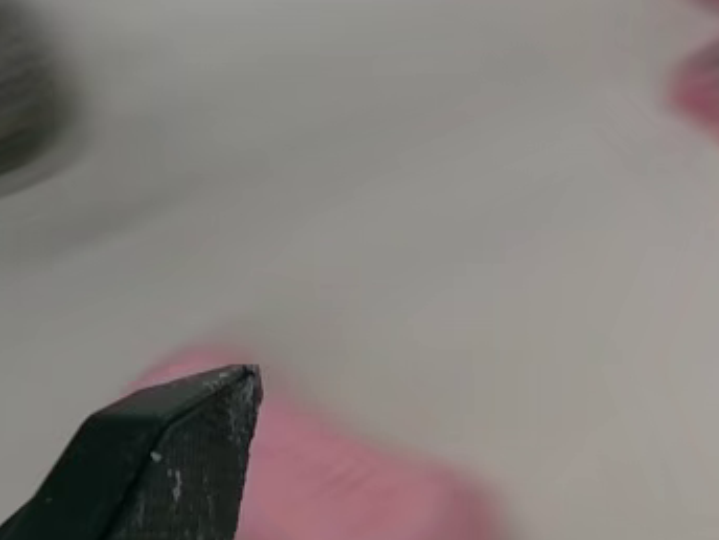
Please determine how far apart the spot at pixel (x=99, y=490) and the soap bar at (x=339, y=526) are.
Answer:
Approx. 90 mm
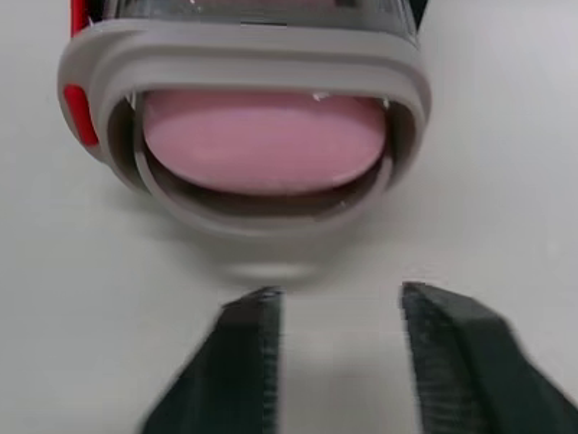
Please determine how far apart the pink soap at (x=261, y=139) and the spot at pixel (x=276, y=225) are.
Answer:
Approx. 23 mm
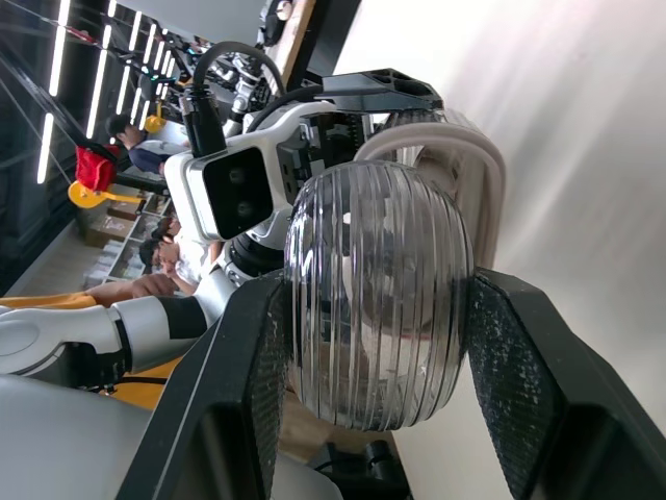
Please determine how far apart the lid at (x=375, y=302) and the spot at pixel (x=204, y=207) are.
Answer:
Approx. 132 mm
